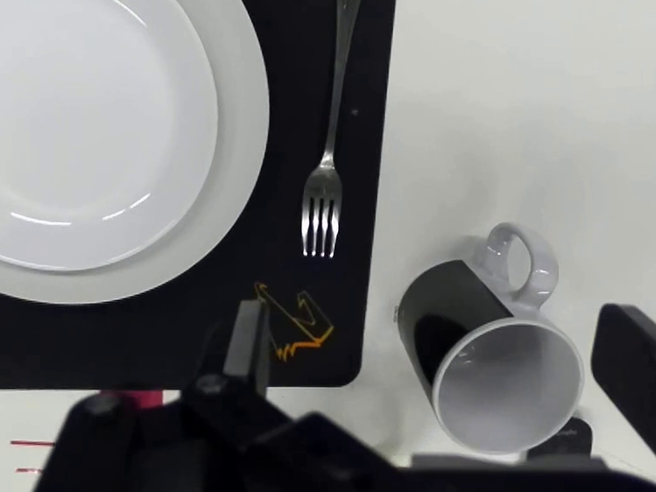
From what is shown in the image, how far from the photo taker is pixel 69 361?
1.451ft

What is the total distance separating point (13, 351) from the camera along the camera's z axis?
1.423ft

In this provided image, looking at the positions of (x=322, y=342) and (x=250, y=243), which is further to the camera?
(x=322, y=342)

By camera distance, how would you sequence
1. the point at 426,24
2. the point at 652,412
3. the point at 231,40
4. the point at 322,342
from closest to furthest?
the point at 652,412 → the point at 231,40 → the point at 426,24 → the point at 322,342

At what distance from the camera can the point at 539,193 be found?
0.450m

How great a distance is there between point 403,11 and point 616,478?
35.1cm

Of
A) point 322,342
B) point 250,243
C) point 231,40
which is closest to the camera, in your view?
point 231,40

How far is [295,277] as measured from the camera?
446 millimetres

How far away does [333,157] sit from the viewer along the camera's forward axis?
423 mm

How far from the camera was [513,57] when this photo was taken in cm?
41.6

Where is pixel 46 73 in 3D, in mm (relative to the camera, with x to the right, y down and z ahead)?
(-163, -100, 370)

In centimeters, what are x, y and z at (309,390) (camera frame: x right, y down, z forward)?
(-1.4, 10.9, 47.9)

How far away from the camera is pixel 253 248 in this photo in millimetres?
435

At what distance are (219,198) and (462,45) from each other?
18.3 cm

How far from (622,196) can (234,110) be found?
27.9 cm

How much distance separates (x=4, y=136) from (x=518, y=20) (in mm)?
323

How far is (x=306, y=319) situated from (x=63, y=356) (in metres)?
0.170

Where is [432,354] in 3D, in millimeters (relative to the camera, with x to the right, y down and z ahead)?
(59, 62, 362)

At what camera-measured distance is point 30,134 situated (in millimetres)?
379

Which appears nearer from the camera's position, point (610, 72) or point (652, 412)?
point (652, 412)

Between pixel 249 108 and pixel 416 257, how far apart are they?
16.1 cm

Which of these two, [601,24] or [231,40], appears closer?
[231,40]

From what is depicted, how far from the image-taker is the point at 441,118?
424mm
